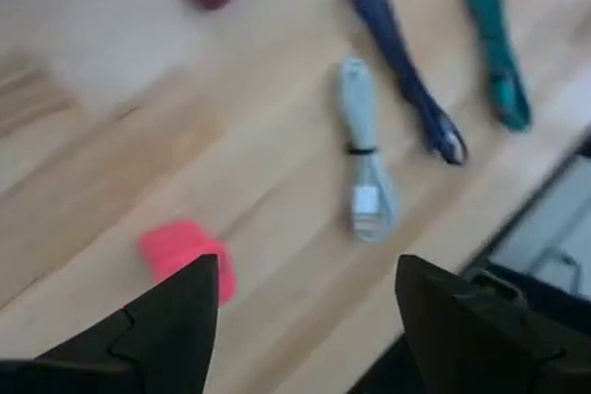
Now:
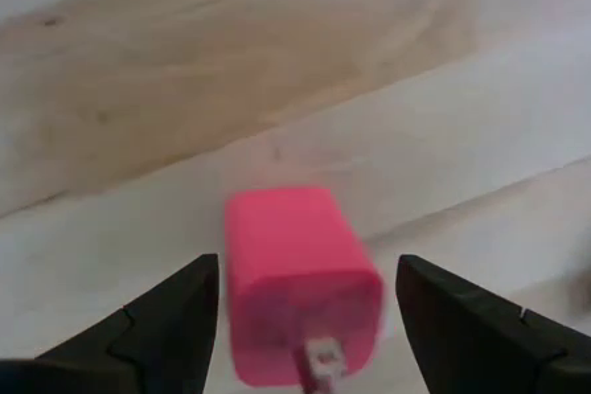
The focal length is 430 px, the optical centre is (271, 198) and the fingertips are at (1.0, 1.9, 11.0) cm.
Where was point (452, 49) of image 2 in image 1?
[214, 134]
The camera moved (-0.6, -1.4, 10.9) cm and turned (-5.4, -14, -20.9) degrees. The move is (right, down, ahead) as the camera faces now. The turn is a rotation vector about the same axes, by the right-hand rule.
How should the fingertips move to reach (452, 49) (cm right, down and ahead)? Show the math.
In image 1: (214, 134)
Lens distortion: small
Without the rotation = (214, 134) rotated by (5.4, 14, 20.9) degrees = (352, 95)
Parallax in x = 352 - 452 = -100 px
Pixels from centre = 352 - 271 = 81 px
Depth = (focal length * move right - pixels from centre * move ahead) / parallax = (430 * (-0.6) - 81 * 10.9) / (-100) = (-258 - 882.9) / (-100) = -1140.9 / (-100) = 11.4 cm
Right of the camera = (x - centre x) * depth / focal length = (452 - 271) * 11.4 / 430 = 4.8 cm
Down from the camera = (y - centre y) * depth / focal length = (49 - 198) * 11.4 / 430 = -4.0 cm
From the fingertips = (right, down, depth) - fingertips = (4.8, -4.0, 11.4) - (1.0, 1.9, 11.0) = (3.8, -5.9, 0.4) cm
Between the fingers? no
